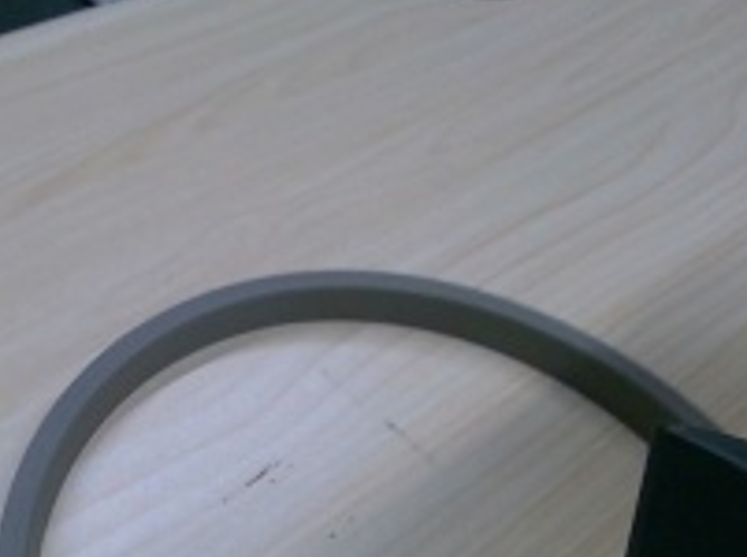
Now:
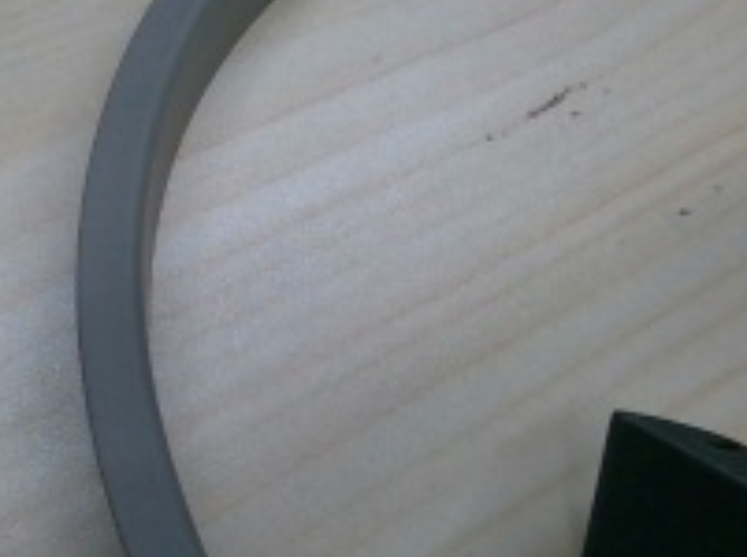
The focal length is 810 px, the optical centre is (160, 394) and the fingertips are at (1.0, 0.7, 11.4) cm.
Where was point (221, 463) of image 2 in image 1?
out of view
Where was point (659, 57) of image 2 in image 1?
[319, 443]
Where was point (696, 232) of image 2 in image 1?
[338, 546]
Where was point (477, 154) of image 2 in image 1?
[218, 510]
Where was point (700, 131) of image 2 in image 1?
[341, 486]
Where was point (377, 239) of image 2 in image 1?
out of view
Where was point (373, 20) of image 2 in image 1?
[160, 431]
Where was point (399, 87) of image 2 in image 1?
[174, 472]
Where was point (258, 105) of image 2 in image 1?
[95, 489]
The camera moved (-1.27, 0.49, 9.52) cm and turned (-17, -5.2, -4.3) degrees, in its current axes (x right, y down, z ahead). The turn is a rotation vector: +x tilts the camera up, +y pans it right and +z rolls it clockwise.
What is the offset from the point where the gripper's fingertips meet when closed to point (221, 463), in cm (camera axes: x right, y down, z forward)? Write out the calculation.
In image 1: out of view, so can't triangulate
Depth by eye ≈ 10.6 cm
Right of the camera = (x - centre x) × depth / focal length = (221 - 160) × 10.6 / 810 = 0.8 cm
Down from the camera = (y - centre y) × depth / focal length = (463 - 394) × 10.6 / 810 = 0.9 cm
Offset = (right, down, depth) - fingertips = (0.8, 0.9, 10.6) - (1.0, 0.7, 11.4) = (-0.2, 0.2, -0.8) cm
Would the fingertips close on that exact spot? yes
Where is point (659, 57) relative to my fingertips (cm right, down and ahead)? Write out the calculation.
In image 1: (319, 443)
Lens distortion: small
Without the rotation = (319, 443) rotated by (17, 5.2, 4.3) degrees = (407, 213)
Disparity in x = 407 - 659 = -252 px
Pixels from centre = 407 - 160 = 247 px
Depth = (focal length × move right - pixels from centre × move ahead) / disparity = (810 × (-1.27) - 247 × 9.52) / (-252) = (-1028.7 - 2351.44) / (-252) = -3380.14 / (-252) = 13.4 cm
Right of the camera = (x - centre x) × depth / focal length = (659 - 160) × 13.4 / 810 = 8.3 cm
Down from the camera = (y - centre y) × depth / focal length = (57 - 394) × 13.4 / 810 = -5.6 cm
Offset = (right, down, depth) - fingertips = (8.3, -5.6, 13.4) - (1.0, 0.7, 11.4) = (7.3, -6.3, 2.0) cm
Would the fingertips close on that exact spot? no
